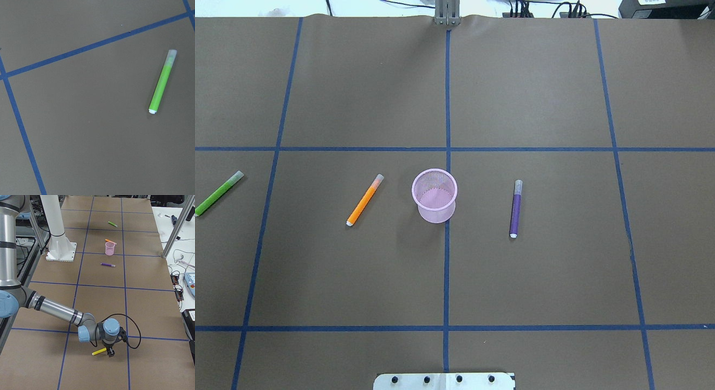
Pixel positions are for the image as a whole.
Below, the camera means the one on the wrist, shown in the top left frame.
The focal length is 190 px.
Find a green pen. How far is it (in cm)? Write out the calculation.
Location: (162, 81)
Endpoints: (151, 113), (173, 49)
Size in the image = √((173 − 151)² + (113 − 49)²) = 68 px
True size ≈ 13.5 cm
Depth = focal length × true size ÷ size in the image = 190 × 13.5 ÷ 68 = 37.7 cm
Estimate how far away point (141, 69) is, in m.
0.387
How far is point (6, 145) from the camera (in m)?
0.375
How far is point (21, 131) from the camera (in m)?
0.377
